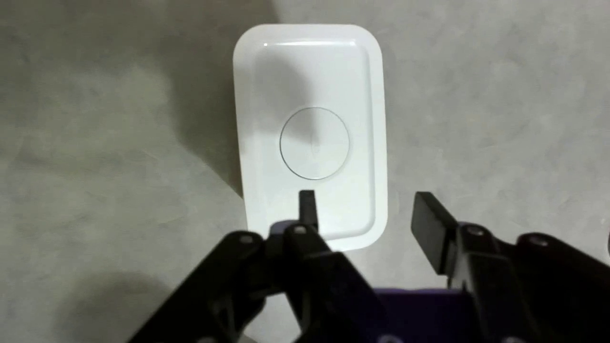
Side to side, the width of the single button at x=315, y=144 is about 1.9 inches.
